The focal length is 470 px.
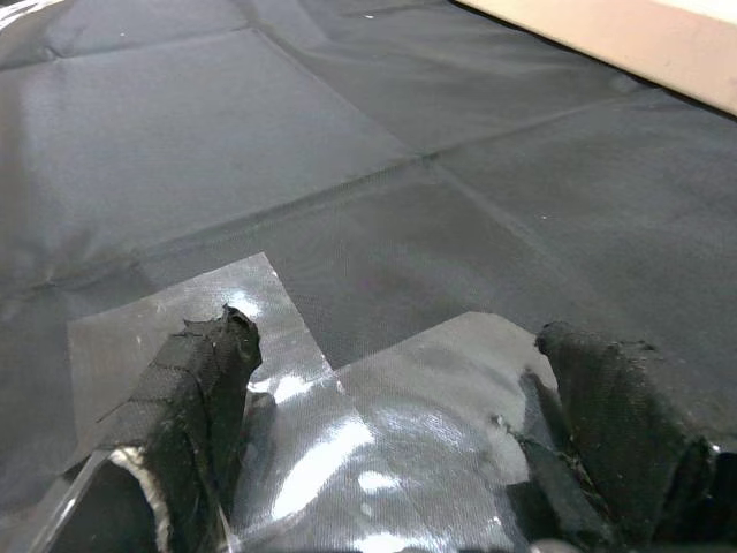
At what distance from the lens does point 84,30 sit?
0.967ft

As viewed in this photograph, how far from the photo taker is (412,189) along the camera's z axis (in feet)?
0.591

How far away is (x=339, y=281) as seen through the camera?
0.470ft

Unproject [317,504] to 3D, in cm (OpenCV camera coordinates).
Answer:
(-1.1, 4.6, 9.5)

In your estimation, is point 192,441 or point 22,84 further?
point 22,84

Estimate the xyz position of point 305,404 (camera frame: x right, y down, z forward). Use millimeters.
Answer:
(-16, 31, 112)

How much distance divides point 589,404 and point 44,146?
0.232m

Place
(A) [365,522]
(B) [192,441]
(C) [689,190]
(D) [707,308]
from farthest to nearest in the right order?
(C) [689,190], (D) [707,308], (A) [365,522], (B) [192,441]

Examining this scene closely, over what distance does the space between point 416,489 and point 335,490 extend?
0.017 m

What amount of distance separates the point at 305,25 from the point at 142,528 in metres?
0.314

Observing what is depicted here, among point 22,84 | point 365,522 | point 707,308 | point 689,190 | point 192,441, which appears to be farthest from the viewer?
point 22,84

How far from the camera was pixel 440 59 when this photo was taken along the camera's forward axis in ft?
0.869

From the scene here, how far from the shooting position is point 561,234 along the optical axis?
160mm

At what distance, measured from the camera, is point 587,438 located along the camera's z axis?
8.4 cm

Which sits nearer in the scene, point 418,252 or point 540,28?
point 418,252

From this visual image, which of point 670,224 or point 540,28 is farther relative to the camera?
point 540,28

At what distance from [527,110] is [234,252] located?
6.11 inches

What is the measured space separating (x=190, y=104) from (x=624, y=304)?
21.2 cm

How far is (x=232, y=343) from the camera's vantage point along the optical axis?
0.092 metres

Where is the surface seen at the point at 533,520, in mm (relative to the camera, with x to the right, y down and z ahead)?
(31, 46, 89)

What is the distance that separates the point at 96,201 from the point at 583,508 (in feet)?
0.598

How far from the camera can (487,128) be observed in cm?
21.1

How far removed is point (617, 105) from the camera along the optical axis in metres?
0.225
